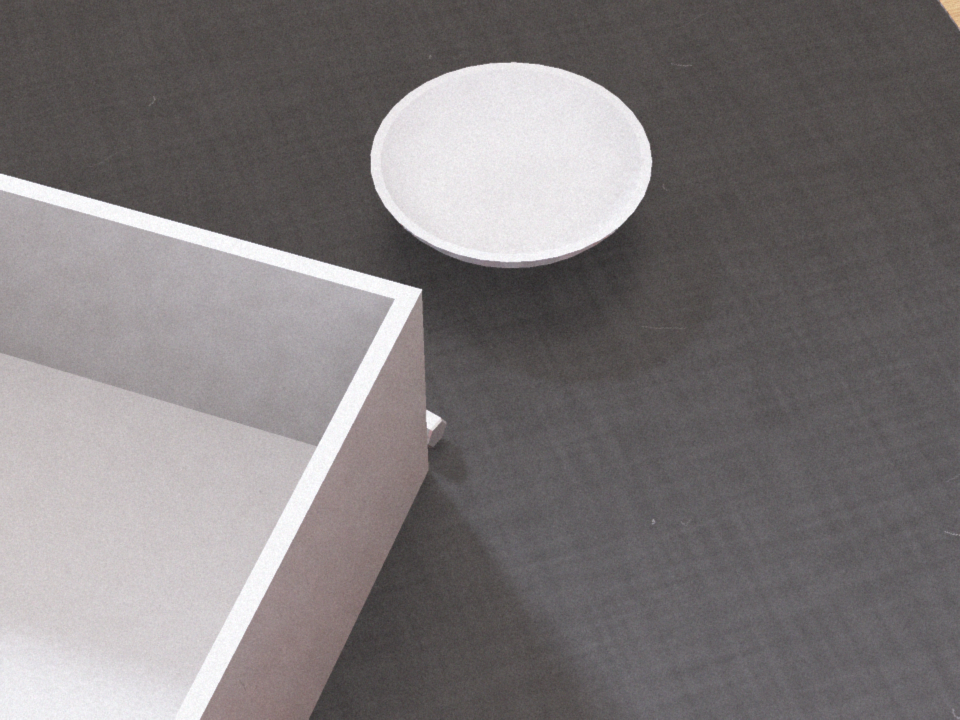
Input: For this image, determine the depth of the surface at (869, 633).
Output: 565 millimetres
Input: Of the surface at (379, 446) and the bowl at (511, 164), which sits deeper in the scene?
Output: the bowl at (511, 164)
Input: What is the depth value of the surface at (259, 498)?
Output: 590 millimetres
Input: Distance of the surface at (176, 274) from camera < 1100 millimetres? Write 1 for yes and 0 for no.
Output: 1
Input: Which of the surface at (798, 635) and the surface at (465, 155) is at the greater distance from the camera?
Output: the surface at (465, 155)
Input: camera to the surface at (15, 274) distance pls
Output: 592 millimetres
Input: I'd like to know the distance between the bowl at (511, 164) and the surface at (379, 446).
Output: 155 millimetres
